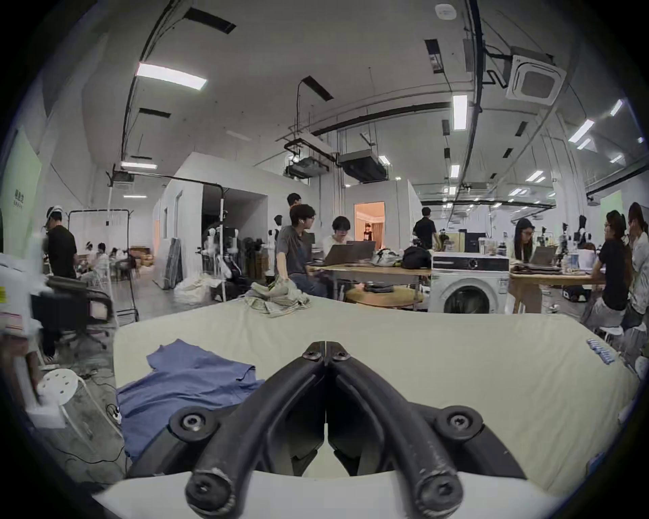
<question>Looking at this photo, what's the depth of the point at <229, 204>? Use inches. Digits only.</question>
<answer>207.4</answer>
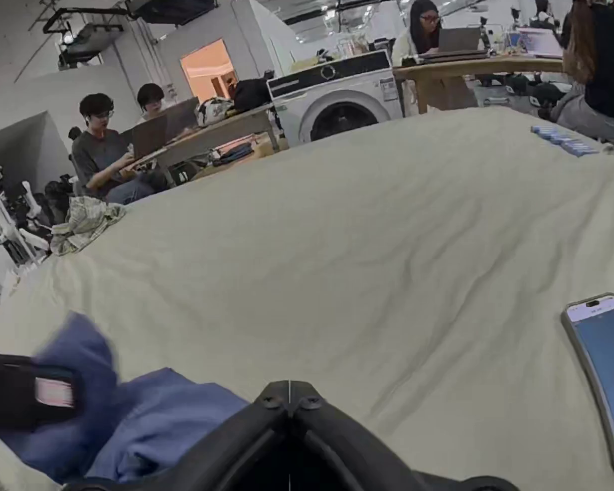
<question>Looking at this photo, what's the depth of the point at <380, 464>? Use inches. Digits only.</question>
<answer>2.4</answer>
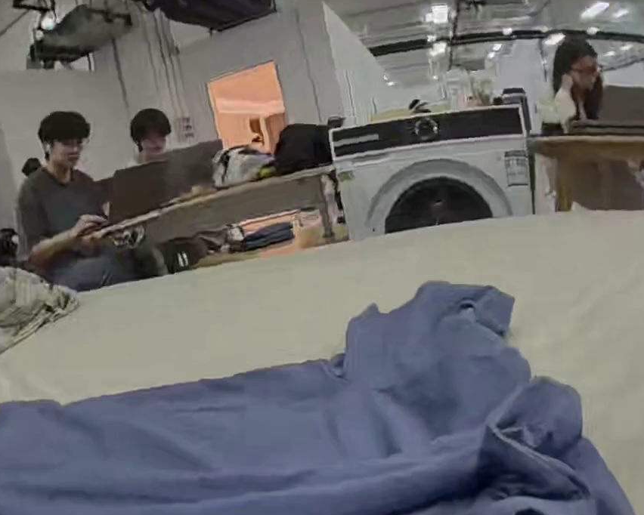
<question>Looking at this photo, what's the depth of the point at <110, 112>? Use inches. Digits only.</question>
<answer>227.2</answer>
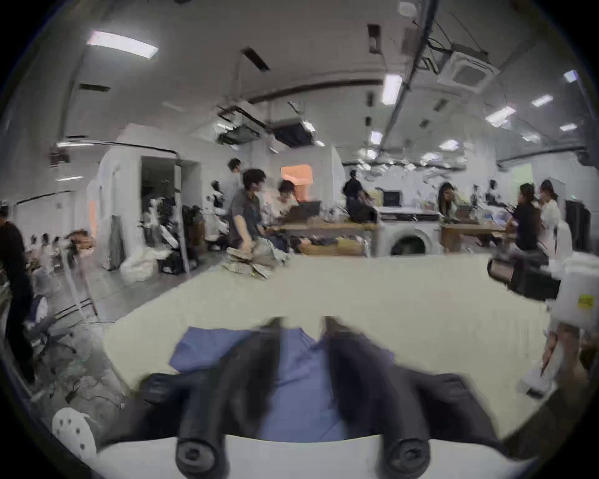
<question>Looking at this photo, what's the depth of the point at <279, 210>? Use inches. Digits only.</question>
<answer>87.5</answer>
